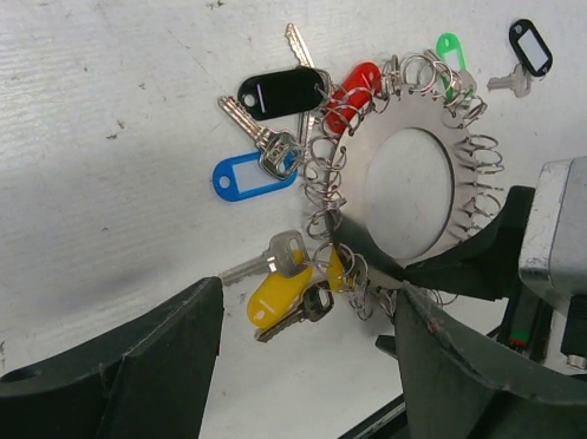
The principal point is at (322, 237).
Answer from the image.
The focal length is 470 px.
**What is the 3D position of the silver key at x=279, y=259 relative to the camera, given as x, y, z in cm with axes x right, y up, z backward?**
[-2.4, -1.2, -25.6]

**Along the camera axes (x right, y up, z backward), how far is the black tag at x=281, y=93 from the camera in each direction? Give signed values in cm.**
[-2.1, 7.4, -23.9]

